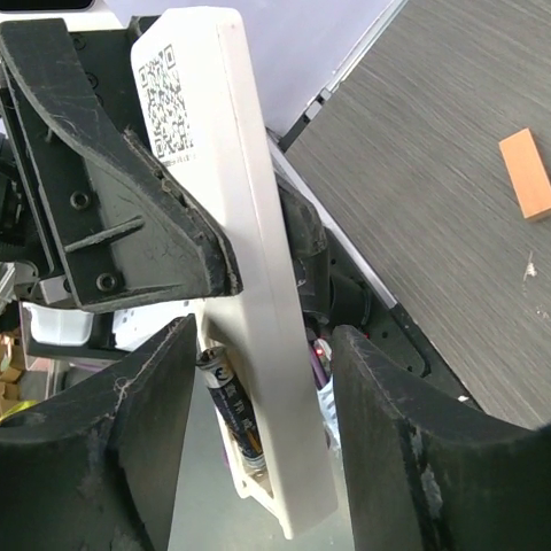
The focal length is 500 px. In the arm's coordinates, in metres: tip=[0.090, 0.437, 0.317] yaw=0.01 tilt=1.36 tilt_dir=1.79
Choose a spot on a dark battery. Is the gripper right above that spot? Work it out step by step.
Dark battery: pixel (234, 406)
Where the gripper would land: (262, 333)
Gap right in the image ≈ -0.011 m
Gap up in the image ≈ -0.021 m
Image right, in the arm's axes = (cos(yaw), sin(yaw)) = (cos(0.01), sin(0.01)) = (1.000, 0.010)
Image up, in the arm's axes = (-sin(yaw), cos(yaw)) = (-0.010, 1.000)
Move = gap right × image right + gap up × image up = -0.011 × (1.000, 0.010) + (-0.021) × (-0.010, 1.000) = (-0.011, -0.021) m
Goal = tip + move = (0.090, 0.437) + (-0.011, -0.021) = (0.079, 0.416) m
Distance to move = √((-0.011)² + (-0.021)²) = 0.024 m
Lined up (within 0.02 m)? 0.024 ≥ 0.02, so no
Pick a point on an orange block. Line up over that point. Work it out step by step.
Orange block: pixel (518, 148)
Where the gripper would land: (262, 333)
Gap right in the image ≈ 0.017 m
Gap up in the image ≈ 0.212 m
Image right, in the arm's axes = (cos(yaw), sin(yaw)) = (cos(0.01), sin(0.01)) = (1.000, 0.010)
Image up, in the arm's axes = (-sin(yaw), cos(yaw)) = (-0.010, 1.000)
Move = gap right × image right + gap up × image up = 0.017 × (1.000, 0.010) + 0.212 × (-0.010, 1.000) = (0.015, 0.212) m
Goal = tip + move = (0.090, 0.437) + (0.015, 0.212) = (0.105, 0.649) m
Distance to move = √(0.015² + 0.212²) = 0.213 m
Lined up before the move (within 0.02 m)? 0.213 ≥ 0.02, so no
